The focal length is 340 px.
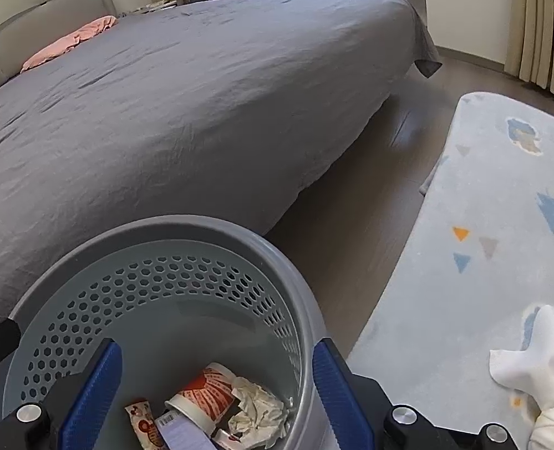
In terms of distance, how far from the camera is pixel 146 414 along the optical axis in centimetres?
33.3

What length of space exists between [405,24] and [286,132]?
79.3 centimetres

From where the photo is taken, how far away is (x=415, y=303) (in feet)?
0.69

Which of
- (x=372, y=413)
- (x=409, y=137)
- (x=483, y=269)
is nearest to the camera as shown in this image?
(x=372, y=413)

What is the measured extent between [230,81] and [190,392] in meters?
0.44

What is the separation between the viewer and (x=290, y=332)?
225 mm

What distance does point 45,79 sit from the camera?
3.189 feet

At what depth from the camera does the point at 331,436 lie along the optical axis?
15.6 centimetres

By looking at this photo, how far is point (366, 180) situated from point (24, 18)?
221.9 centimetres

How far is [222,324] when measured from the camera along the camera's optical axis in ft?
1.14

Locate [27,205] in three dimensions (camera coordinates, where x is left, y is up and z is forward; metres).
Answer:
(0.287, 0.032, 0.321)

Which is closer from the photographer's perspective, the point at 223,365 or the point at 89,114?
the point at 223,365

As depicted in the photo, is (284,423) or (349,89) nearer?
(284,423)

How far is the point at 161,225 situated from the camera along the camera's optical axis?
27.0 centimetres

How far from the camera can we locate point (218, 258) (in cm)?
27.3

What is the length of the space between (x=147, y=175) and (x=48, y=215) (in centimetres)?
12.6

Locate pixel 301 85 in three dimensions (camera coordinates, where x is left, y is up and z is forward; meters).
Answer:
(-0.052, 0.251, 0.579)

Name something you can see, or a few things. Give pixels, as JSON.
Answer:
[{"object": "white knotted cloth", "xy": [548, 388]}]
